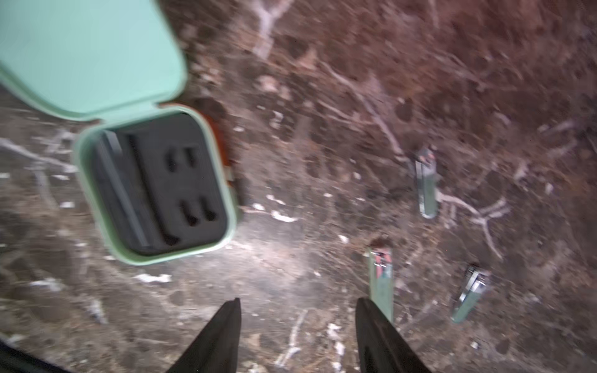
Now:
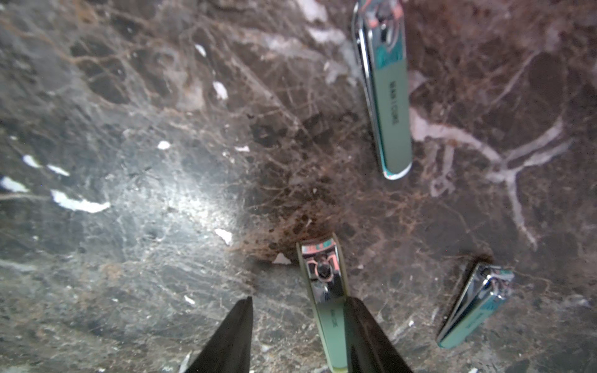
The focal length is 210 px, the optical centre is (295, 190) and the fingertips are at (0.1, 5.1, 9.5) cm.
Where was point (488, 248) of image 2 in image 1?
[476, 259]
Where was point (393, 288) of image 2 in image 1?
[425, 277]
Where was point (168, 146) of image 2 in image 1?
[330, 195]
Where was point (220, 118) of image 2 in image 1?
[354, 186]
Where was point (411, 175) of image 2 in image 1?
[435, 217]
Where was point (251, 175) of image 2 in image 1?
[362, 211]
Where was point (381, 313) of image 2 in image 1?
[418, 293]
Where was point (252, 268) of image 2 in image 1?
[353, 258]
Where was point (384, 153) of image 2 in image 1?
[424, 206]
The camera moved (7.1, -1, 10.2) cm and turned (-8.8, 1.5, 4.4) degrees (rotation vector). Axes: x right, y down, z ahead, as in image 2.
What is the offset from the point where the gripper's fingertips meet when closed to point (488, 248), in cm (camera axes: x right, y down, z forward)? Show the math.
In image 1: (476, 259)
Lens distortion: small, but non-square pixels can throw off triangulation
Estimated depth ≈ 10.1 cm
Right of the camera ≈ 9.3 cm
Down from the camera ≈ 2.6 cm
Offset = (right, down, depth) - fingertips = (9.3, 2.6, 10.1) - (0.1, 5.1, 9.5) = (9.2, -2.5, 0.6) cm
Between the fingers? no
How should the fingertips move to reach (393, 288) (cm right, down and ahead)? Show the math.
In image 1: (425, 277)
Lens distortion: small
Corrected for the turn = (425, 277) rotated by (8.8, -1.5, -4.4) degrees = (417, 231)
Shift in y = 231 - 288 = -57 px
Pixels from centre = 231 - 190 = 41 px
Depth = (focal length × move down - pixels from centre × move ahead) / shift = (210 × (-1) - 41 × 10.2) / (-57) = (-210 - 418.2) / (-57) = -628.2 / (-57) = 11.0 cm
Right of the camera ≈ 5.1 cm
Down from the camera ≈ 4.8 cm
Offset = (right, down, depth) - fingertips = (5.1, 4.8, 11.0) - (0.1, 5.1, 9.5) = (5.0, -0.3, 1.5) cm
Between the fingers? no
